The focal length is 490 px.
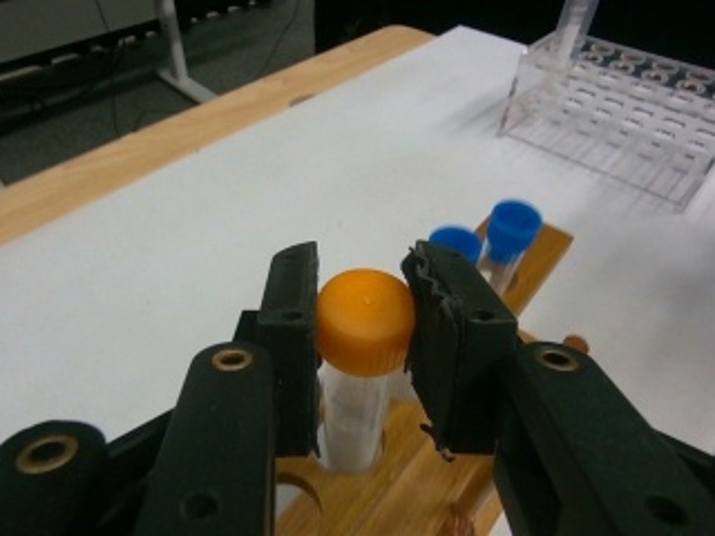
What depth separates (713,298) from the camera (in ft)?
1.035

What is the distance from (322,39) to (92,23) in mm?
746

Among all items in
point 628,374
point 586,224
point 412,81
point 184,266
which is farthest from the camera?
point 412,81

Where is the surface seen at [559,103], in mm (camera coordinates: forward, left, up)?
(399, -160, 131)

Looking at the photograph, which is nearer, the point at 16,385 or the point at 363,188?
the point at 16,385

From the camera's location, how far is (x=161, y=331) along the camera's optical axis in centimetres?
27.0

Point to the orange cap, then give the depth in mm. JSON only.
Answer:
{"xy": [363, 316], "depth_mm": 85}

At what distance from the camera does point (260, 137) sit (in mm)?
416

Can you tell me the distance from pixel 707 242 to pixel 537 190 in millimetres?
116

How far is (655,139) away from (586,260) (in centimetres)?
11.8

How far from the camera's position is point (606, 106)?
1.229 feet

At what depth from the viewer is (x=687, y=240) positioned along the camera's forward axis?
13.93 inches

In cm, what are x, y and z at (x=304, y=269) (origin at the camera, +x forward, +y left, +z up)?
(9.2, 1.0, 0.0)

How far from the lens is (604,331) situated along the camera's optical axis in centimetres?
29.1

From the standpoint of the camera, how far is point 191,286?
0.964 feet

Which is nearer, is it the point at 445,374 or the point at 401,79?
the point at 445,374

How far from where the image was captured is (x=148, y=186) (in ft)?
1.178

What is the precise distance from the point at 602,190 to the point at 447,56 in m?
0.257
